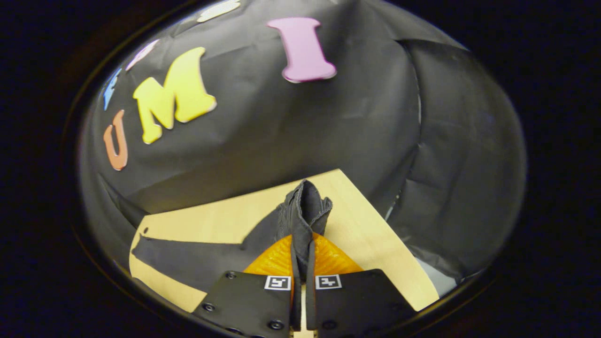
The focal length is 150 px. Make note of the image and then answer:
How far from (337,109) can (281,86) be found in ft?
0.654

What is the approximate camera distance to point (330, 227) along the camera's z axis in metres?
0.334

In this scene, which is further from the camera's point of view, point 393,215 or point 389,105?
point 393,215

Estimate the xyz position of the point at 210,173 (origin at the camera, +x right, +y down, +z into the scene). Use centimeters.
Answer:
(-32.6, 0.5, 46.6)

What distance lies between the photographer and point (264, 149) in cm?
46.6

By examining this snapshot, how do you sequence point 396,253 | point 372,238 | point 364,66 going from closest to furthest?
point 396,253 → point 372,238 → point 364,66

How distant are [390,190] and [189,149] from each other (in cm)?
94.8

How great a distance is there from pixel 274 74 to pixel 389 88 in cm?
42.4

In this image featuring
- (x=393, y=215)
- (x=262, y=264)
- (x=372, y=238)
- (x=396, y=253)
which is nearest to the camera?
(x=262, y=264)

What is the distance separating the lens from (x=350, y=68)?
36.8 cm

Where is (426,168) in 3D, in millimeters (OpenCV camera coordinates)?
(594, -21, 527)

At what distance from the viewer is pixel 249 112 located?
391 millimetres

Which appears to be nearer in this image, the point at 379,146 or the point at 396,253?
the point at 396,253

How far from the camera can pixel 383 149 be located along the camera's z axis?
0.552 m

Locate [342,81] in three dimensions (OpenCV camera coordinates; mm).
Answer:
(135, -339, 393)

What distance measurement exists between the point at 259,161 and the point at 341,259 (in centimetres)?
44.6

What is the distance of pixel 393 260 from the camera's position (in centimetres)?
21.0

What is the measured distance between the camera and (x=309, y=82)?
38.0cm

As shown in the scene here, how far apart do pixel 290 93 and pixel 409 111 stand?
0.495 m

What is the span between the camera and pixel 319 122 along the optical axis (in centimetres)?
45.8

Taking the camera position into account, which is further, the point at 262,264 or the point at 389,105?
the point at 389,105

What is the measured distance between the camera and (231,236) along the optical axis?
0.349 m

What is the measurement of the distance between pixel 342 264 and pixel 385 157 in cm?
61.6
